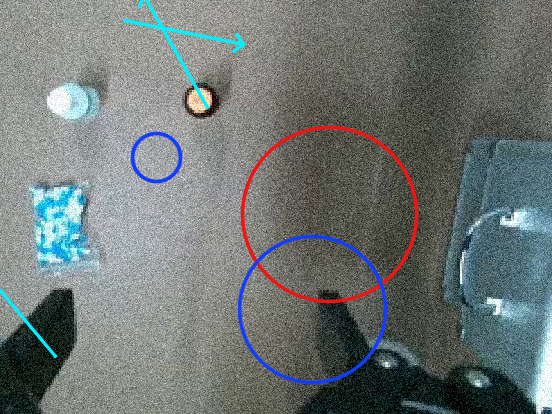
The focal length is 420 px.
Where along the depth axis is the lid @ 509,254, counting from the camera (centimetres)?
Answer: 42.5 centimeters or so.
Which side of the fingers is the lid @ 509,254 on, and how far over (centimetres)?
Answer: 30.2 centimeters to the right.
